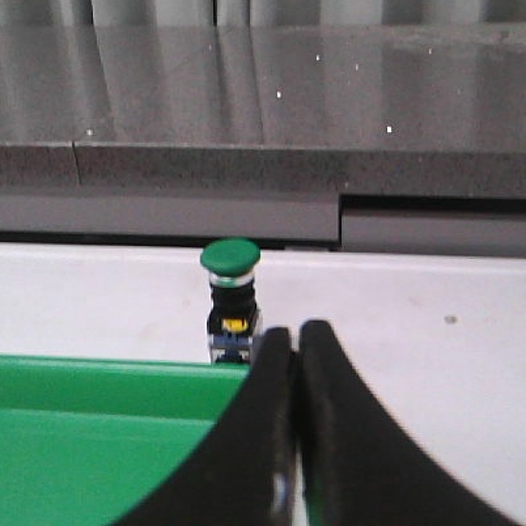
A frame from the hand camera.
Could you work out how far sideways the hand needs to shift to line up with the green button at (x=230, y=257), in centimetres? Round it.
left 4
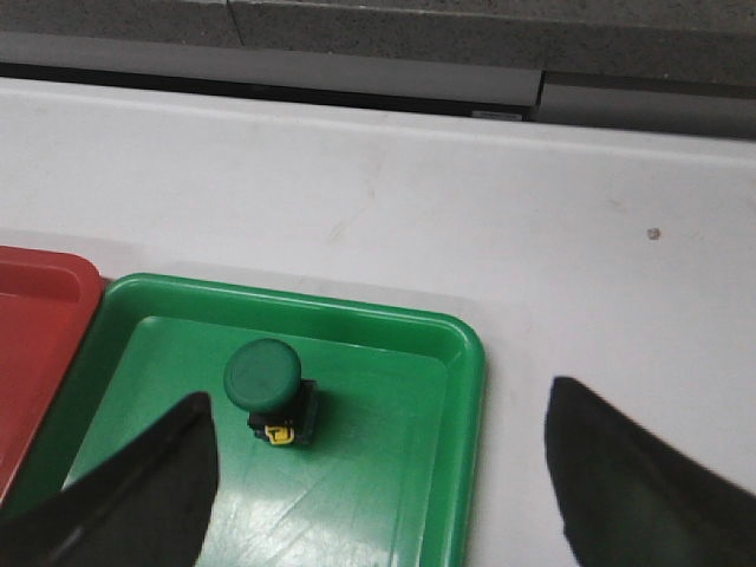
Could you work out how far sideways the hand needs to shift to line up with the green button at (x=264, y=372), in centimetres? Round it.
left 6
